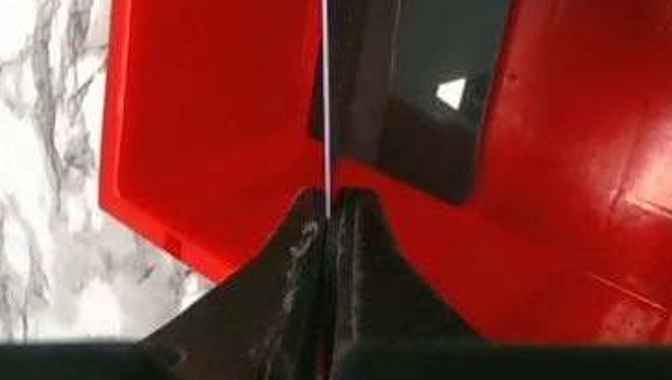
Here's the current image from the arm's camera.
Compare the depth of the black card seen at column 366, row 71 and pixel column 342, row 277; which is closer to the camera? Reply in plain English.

Pixel column 342, row 277.

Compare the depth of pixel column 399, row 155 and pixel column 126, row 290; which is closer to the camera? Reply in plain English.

Pixel column 399, row 155.

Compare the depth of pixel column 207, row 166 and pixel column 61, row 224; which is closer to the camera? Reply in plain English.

Pixel column 207, row 166.

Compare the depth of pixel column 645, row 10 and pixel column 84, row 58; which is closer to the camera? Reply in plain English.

Pixel column 645, row 10.

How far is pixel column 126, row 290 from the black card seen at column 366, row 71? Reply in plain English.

About 7.5 inches.

